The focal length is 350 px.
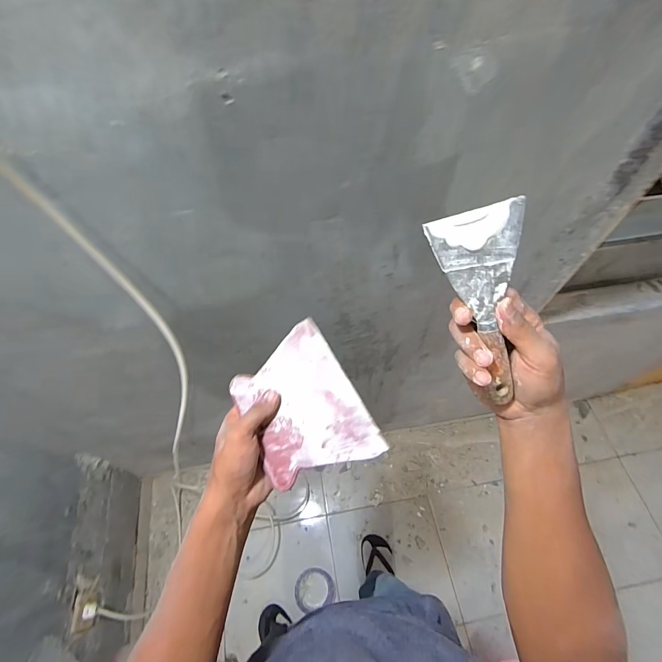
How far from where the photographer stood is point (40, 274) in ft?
1.454

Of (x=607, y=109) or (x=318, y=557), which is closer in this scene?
(x=607, y=109)

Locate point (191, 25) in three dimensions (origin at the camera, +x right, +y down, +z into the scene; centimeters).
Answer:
(-10.0, -22.0, 25.3)

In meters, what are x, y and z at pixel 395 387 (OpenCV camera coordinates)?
(0.176, 0.153, 0.948)

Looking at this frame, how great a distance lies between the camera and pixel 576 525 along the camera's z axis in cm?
30.9

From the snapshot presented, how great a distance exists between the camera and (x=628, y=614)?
48.50 inches

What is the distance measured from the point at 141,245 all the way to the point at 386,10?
0.339m

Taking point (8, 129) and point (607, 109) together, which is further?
point (607, 109)

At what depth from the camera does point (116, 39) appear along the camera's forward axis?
0.253 meters

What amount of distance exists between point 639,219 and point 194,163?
2.822ft

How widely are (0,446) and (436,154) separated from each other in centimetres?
99.4

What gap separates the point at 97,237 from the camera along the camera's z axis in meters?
0.392

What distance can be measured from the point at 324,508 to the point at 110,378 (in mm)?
983

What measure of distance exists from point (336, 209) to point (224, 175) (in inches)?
5.16

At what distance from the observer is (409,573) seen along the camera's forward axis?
1.249 metres

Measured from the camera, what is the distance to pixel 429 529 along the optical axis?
4.281ft

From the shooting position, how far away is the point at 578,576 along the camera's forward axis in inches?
11.60

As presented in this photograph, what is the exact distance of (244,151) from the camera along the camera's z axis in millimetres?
339

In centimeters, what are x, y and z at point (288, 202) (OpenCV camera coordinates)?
(-4.8, -14.6, 39.8)

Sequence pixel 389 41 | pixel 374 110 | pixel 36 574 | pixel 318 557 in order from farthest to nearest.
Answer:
pixel 318 557 > pixel 36 574 > pixel 374 110 > pixel 389 41

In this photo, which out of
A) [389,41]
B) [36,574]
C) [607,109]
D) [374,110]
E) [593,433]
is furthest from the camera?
[593,433]

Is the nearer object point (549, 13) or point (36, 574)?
point (549, 13)

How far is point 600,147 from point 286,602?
57.22 inches
